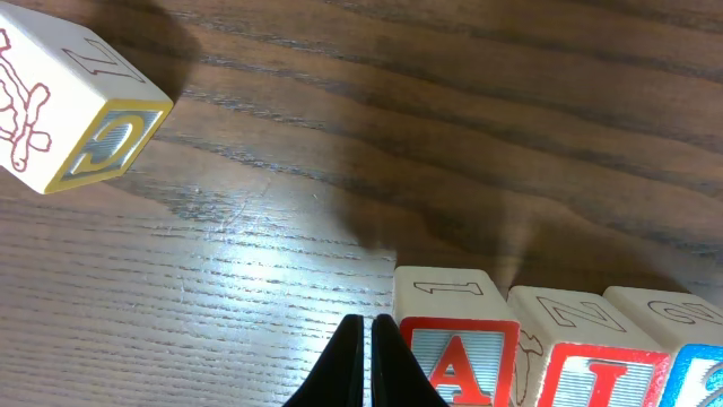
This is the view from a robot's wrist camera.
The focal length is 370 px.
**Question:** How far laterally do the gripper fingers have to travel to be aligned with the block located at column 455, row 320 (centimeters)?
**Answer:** For the block located at column 455, row 320: 2.3 cm to the right.

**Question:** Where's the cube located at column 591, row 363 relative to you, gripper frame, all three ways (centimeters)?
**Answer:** The fingertips need to go 5.6 cm to the right, 0.1 cm down and 0.8 cm back.

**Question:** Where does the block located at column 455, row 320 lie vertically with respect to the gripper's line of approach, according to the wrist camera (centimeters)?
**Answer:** Approximately 0.8 cm up.

